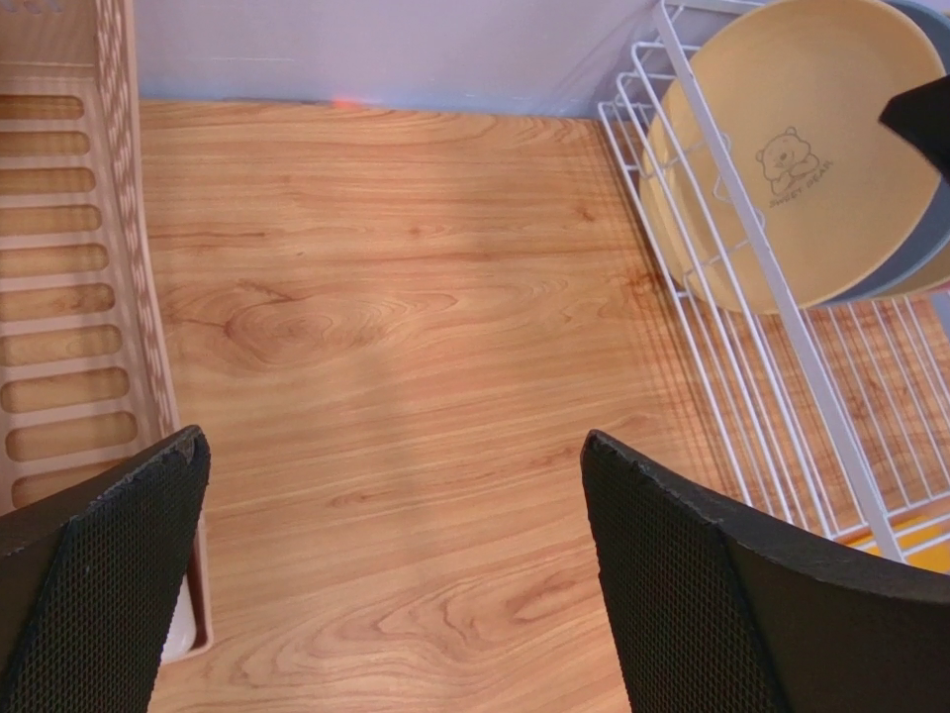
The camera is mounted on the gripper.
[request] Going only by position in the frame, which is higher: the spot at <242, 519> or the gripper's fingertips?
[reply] In the frame, the gripper's fingertips appear higher than the spot at <242, 519>.
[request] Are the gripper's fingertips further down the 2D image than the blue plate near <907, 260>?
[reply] Yes.
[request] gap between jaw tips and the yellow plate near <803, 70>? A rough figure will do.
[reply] The Euclidean distance from the gripper fingertips to the yellow plate near <803, 70> is 17 inches.
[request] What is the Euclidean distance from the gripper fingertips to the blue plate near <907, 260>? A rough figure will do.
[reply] The distance separating the blue plate near <907, 260> from the fingertips is 16 inches.
